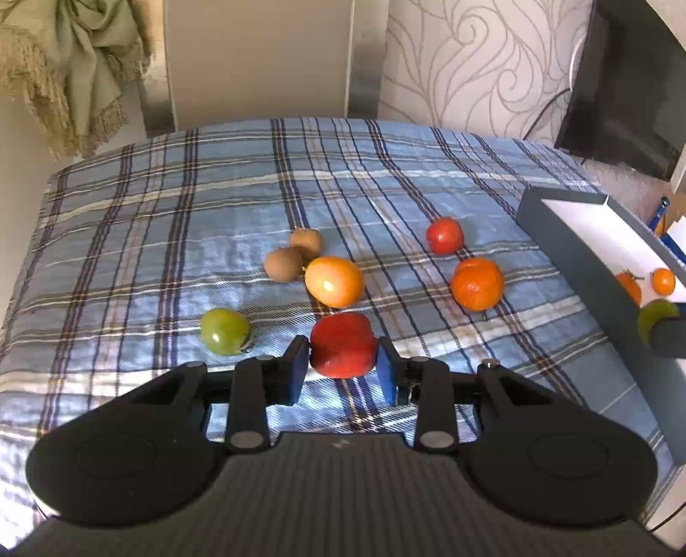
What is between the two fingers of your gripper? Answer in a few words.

A round red item

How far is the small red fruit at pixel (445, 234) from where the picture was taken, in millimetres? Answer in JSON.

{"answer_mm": 242}

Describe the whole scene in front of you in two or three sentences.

You are holding a round red item above a table covered with a blue plaid cloth. Green, orange, red and brown round items are scattered on the cloth, and a grey box with a white inside sits on the right with more items in it. Behind the table are swirl-patterned wallpaper, a dark screen and a fringed green cloth.

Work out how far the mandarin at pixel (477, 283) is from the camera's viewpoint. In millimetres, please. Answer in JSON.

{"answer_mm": 200}

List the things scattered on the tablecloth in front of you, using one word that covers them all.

Produce

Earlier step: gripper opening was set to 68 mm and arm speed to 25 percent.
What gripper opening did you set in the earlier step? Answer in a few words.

68 mm

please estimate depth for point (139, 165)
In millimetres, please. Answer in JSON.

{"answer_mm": 309}

